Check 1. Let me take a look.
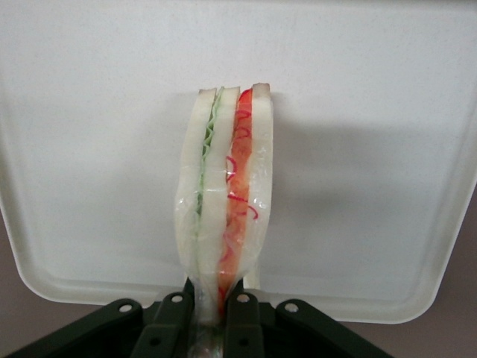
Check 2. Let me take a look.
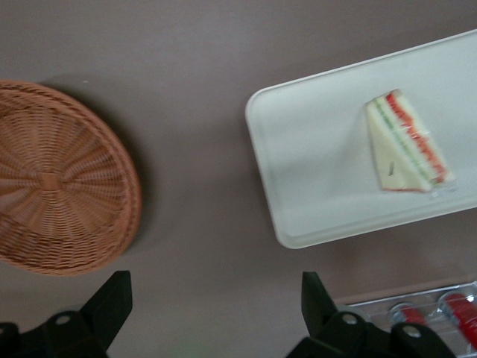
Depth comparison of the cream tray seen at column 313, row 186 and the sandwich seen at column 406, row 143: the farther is the cream tray.
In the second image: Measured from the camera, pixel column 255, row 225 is 48.4cm away.
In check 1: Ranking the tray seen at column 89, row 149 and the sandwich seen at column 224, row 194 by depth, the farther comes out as the tray.
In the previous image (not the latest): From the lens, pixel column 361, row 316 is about 27.2cm away.
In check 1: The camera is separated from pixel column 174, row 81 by 21.1cm.
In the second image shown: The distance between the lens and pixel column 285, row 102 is 41.2cm.
